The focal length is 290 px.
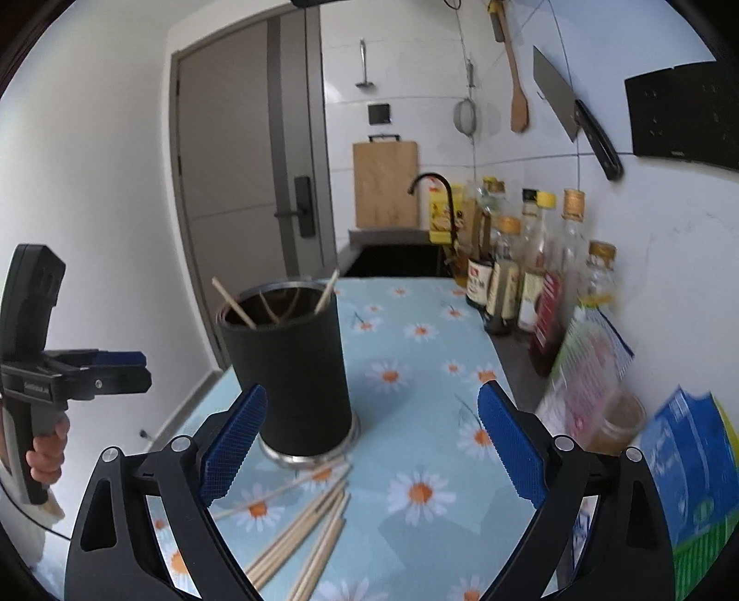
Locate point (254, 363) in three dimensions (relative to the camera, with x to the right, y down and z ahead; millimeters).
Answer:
(-88, 43, 205)

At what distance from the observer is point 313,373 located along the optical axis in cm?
22.4

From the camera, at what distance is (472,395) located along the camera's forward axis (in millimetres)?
339

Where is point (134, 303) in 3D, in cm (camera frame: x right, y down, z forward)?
(-119.7, -2.0, 108.8)

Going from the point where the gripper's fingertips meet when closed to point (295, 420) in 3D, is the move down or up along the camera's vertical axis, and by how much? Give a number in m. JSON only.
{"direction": "down", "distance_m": 0.063}

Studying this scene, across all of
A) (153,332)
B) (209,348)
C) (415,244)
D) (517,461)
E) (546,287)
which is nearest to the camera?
(517,461)

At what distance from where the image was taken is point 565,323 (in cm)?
30.9

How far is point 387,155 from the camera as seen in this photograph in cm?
101.6

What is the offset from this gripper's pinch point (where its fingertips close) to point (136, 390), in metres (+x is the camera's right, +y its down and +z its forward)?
(-0.153, 0.018, 0.005)

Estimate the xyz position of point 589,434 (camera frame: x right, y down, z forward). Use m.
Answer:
(0.185, 0.106, 0.167)

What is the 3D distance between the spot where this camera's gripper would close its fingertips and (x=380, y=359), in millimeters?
301

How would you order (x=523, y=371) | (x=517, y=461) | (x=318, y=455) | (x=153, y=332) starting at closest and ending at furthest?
1. (x=517, y=461)
2. (x=318, y=455)
3. (x=523, y=371)
4. (x=153, y=332)

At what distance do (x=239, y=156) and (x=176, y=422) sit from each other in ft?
4.967

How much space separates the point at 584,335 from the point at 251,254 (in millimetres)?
1413

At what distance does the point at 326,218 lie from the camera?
120.1 centimetres

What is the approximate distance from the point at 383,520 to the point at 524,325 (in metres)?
0.348

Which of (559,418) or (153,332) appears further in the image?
(153,332)

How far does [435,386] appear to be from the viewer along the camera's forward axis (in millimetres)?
362

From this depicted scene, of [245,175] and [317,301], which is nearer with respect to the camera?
[317,301]

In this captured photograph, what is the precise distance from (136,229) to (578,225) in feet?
5.509

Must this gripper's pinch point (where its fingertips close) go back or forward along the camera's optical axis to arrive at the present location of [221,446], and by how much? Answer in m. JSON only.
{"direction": "back", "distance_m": 0.058}

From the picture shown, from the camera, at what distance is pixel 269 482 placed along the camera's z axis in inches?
9.33

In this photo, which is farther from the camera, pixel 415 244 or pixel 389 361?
pixel 415 244

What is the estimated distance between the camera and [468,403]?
32.6 centimetres

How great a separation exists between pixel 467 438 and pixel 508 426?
0.227 m

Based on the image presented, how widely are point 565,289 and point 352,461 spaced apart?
1.064 feet

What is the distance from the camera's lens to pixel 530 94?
37.0cm
